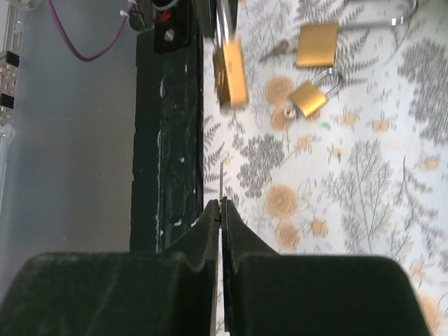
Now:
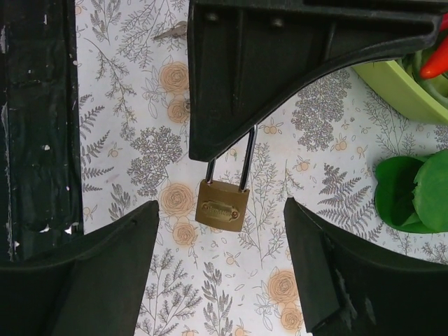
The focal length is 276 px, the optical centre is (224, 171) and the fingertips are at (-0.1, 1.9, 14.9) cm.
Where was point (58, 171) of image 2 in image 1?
[188, 177]
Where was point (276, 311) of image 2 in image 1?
out of view
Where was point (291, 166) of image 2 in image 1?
[412, 164]
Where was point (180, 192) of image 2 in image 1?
[283, 194]
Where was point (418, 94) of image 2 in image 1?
out of view
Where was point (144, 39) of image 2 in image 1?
[251, 64]
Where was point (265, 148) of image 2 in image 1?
[376, 144]
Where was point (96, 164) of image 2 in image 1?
[214, 171]
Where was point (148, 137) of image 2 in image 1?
[254, 144]
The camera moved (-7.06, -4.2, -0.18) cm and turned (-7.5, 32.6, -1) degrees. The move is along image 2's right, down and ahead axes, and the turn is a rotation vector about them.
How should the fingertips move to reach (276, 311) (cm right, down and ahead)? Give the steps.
Match in image 1: out of view, so can't triangulate
Estimated depth ≈ 33.9 cm
Right of the camera ≈ 6.4 cm
Down from the camera ≈ 17.4 cm
Offset = (right, down, depth) - fingertips = (6.4, 17.4, 33.9) - (-0.1, 1.9, 14.9) = (6.5, 15.5, 19.0) cm
Would closing now pinch that exact spot? no
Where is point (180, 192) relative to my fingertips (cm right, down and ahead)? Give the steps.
Match in image 1: (283, 194)
Lens distortion: small
Corrected for the turn = (283, 194) rotated by (7.5, -32.6, 1) degrees = (120, 157)
Shift in x = 120 - 180 = -60 px
Pixels from centre = 120 - 224 = -104 px
Depth = (focal length · move right - pixels from centre · move ahead) / shift = (276 · (-7.06) - (-104) · (-0.18)) / (-60) = (-1948.56 - 18.72) / (-60) = -1967.28 / (-60) = 32.8 cm
Right of the camera = (x - centre x) · depth / focal length = (180 - 224) · 32.8 / 276 = -5.2 cm
Down from the camera = (y - centre y) · depth / focal length = (192 - 171) · 32.8 / 276 = 2.5 cm
Offset = (right, down, depth) - fingertips = (-5.2, 2.5, 32.8) - (-0.1, 1.9, 14.9) = (-5.1, 0.6, 17.9) cm
Would closing now pinch that exact spot? no
